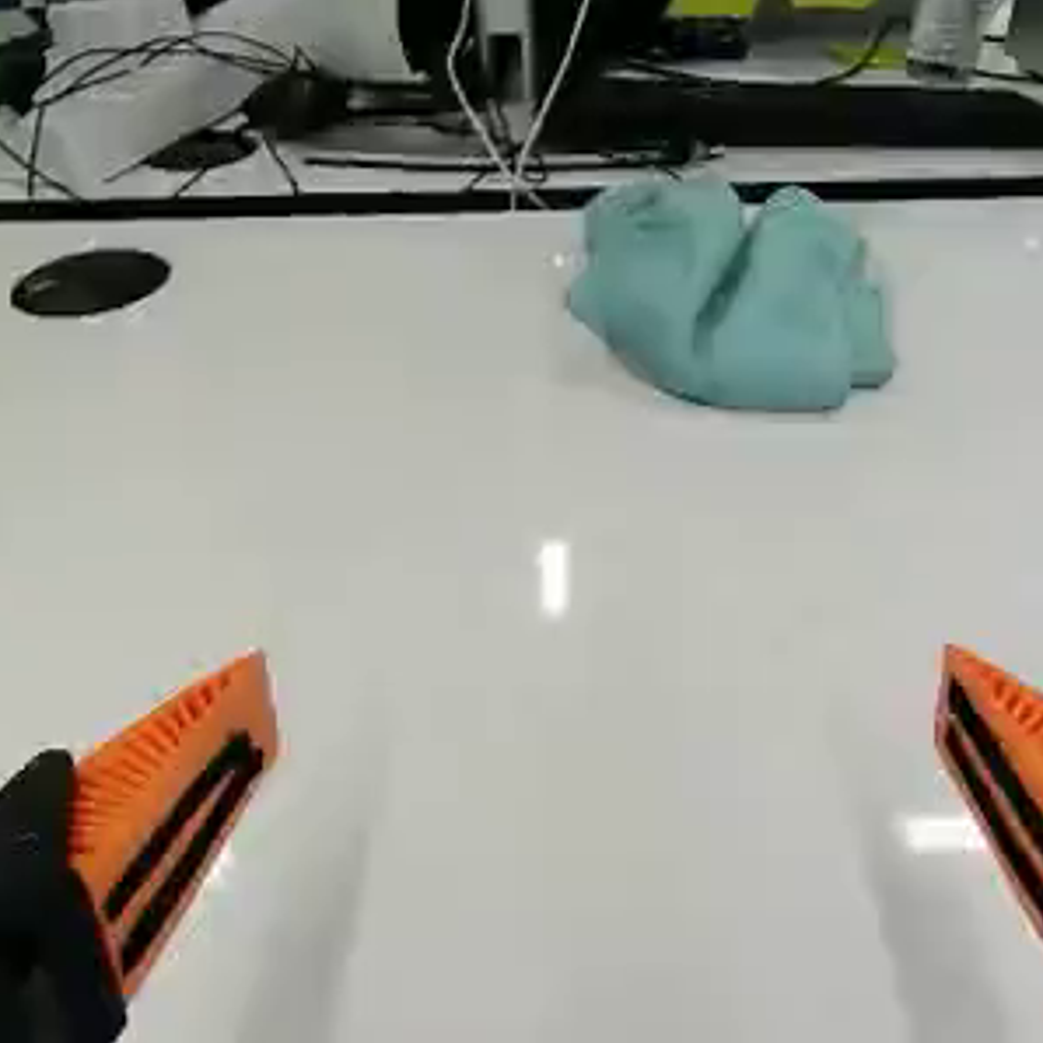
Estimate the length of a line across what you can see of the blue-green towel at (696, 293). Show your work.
True size ≈ 17.7 cm
Edges: (573, 284), (883, 307)
Size in pixels = √((883 - 573)² + (307 - 284)²) = 311 px
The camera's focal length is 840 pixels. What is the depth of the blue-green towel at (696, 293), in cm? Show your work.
Depth = focal length × true size / size in pixels = 840 × 17.7 / 311 = 47.8 cm
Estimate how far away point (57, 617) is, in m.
0.303
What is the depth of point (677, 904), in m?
0.230
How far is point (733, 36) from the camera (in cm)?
90.9
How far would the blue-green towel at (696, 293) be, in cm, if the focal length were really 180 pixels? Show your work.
Depth = focal length × true size / size in pixels = 180 × 17.7 / 311 = 10.2 cm
